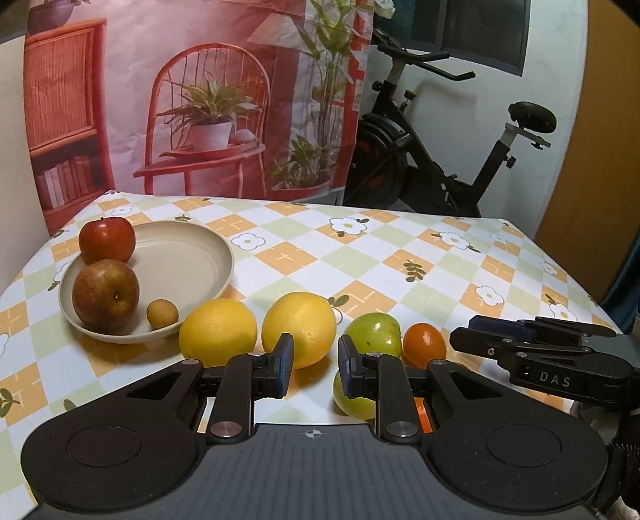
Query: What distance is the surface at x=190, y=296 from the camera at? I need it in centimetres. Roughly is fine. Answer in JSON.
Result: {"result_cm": 28}
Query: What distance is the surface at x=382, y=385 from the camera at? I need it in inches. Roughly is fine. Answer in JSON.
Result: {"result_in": 3}
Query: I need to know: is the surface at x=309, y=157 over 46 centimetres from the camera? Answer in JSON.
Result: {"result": true}
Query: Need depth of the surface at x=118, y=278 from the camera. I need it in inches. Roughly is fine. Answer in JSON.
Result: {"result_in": 8}
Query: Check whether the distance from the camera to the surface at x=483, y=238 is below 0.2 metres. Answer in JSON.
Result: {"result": false}
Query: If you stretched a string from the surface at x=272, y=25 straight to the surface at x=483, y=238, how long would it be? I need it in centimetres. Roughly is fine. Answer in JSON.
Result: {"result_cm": 86}
